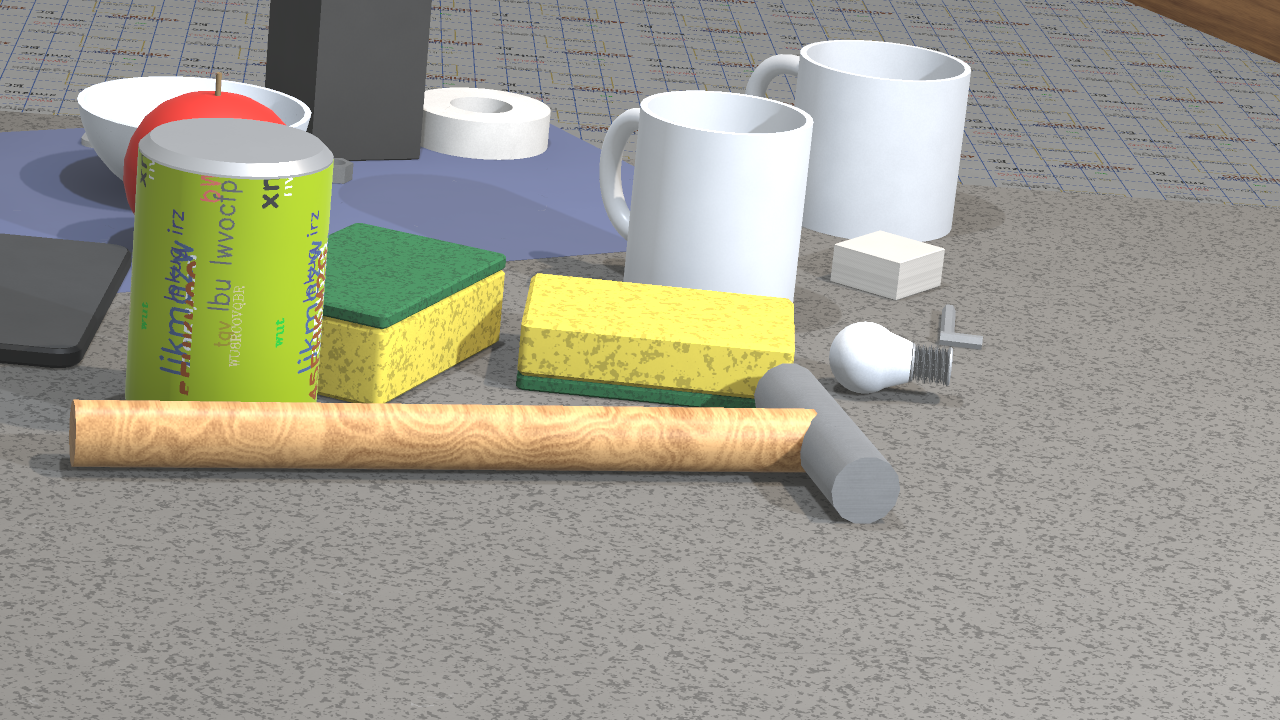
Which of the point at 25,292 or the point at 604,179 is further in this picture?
the point at 604,179

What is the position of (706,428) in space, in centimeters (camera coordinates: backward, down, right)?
(-138.8, 2.6, 2.5)

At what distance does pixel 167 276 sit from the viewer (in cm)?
136.6

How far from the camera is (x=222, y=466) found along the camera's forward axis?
1.348 m

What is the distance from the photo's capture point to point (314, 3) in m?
1.766

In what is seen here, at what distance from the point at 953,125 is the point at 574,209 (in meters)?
0.186

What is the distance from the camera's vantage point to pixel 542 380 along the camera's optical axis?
147.5cm

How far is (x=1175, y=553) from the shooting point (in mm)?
1366

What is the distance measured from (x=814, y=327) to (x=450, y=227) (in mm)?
197

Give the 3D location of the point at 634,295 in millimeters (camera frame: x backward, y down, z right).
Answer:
(-1517, -27, -2)

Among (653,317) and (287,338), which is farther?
(653,317)

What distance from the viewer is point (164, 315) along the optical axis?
1.371m

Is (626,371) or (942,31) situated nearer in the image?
(626,371)

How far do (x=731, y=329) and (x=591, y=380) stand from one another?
0.202 feet

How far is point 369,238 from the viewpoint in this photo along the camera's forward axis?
60.05 inches

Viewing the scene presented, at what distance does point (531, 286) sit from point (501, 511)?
19.8 cm

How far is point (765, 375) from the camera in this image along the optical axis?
4.775 ft
